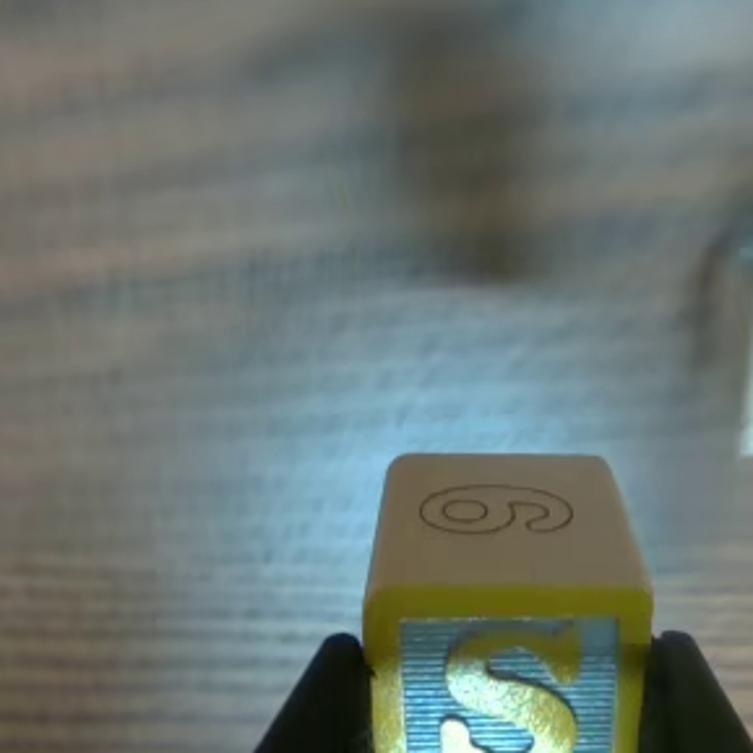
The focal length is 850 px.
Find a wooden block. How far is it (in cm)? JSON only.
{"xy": [509, 590], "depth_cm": 8.4}
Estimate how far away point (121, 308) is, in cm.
15.9
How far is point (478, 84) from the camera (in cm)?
14.6
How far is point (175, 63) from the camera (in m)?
0.143
